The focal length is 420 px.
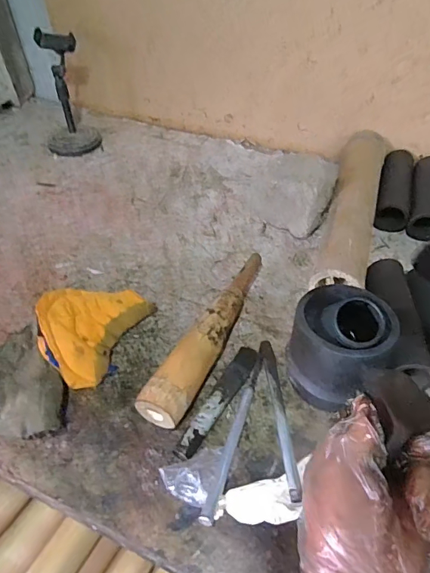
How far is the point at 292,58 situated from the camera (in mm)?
760

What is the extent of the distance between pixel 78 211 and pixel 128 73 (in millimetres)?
374

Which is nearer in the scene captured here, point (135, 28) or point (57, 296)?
point (57, 296)

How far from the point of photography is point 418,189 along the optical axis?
0.705 metres

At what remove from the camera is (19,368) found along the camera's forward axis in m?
0.492

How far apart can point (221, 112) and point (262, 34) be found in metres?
0.171

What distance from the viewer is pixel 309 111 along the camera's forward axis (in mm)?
808

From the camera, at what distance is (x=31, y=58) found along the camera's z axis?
102.5 centimetres

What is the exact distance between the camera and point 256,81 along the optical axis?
2.657 feet

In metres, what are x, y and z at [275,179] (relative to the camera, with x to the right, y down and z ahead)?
(0.093, -0.165, 0.651)

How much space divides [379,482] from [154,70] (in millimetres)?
879

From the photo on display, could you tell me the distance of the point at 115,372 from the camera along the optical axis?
51.1cm

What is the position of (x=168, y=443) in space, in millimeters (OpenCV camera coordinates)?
(-50, 168, 452)

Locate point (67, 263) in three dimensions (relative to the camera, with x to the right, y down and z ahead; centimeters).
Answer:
(-22.7, -3.6, 65.1)

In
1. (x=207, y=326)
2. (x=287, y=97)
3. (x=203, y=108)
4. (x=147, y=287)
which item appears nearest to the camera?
(x=207, y=326)

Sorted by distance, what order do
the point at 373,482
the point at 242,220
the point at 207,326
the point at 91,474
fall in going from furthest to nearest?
the point at 242,220, the point at 207,326, the point at 91,474, the point at 373,482

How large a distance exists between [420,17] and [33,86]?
870mm

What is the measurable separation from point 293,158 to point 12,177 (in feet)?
1.746

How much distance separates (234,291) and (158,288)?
0.122 m

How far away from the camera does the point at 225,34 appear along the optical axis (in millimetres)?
775

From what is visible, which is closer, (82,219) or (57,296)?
(57,296)

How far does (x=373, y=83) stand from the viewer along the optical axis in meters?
0.735
